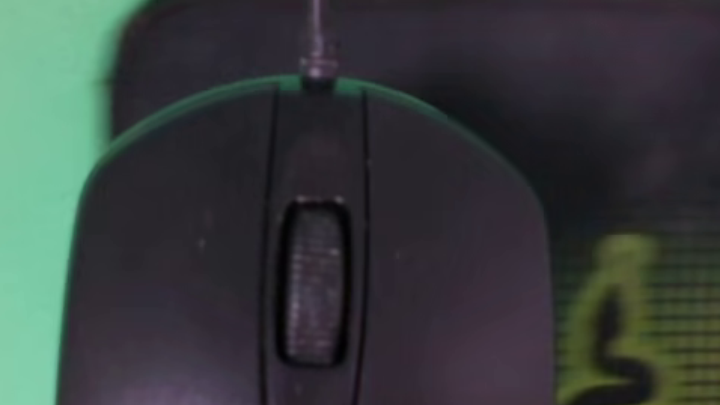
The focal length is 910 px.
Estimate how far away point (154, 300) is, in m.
0.102
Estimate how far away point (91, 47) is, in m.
0.205
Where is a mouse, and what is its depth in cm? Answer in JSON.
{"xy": [308, 334], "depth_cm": 10.1}
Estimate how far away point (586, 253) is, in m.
0.204
